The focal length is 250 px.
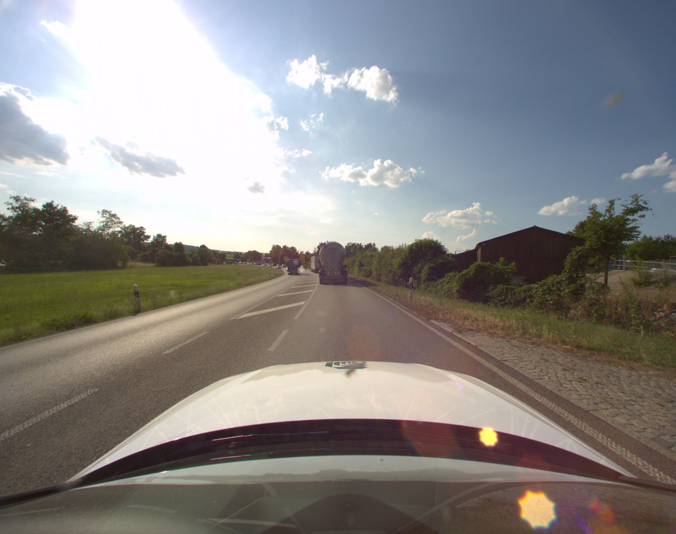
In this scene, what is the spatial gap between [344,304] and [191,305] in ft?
21.8

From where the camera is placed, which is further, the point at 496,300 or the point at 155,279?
the point at 155,279

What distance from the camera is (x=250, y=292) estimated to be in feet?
52.8

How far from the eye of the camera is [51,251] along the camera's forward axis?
48.3m

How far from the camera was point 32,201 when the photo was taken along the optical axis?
4521cm

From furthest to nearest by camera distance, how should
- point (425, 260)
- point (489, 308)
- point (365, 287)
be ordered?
point (365, 287), point (425, 260), point (489, 308)

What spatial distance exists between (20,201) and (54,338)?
207ft

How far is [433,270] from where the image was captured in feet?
51.4

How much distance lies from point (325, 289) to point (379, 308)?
8.13 metres

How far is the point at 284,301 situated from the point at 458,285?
25.7 ft

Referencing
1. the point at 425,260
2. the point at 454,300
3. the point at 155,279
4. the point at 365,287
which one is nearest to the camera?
the point at 454,300

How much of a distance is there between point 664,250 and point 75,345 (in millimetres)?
74775

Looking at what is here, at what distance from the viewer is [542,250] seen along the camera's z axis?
32.7 meters

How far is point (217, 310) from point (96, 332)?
3.34 meters

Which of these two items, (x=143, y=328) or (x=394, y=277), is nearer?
(x=143, y=328)

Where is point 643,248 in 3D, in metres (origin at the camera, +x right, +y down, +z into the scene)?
(46.73, -2.59, 39.33)

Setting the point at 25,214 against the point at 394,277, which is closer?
the point at 394,277

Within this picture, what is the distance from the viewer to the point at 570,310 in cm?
772

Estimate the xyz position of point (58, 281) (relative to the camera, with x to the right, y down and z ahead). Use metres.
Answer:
(-30.78, 1.75, 27.36)

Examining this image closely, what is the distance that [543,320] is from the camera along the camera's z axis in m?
7.09

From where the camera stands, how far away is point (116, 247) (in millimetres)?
59890

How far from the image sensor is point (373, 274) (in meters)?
28.7

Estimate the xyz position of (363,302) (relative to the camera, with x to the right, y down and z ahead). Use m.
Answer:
(0.90, 1.59, 10.94)
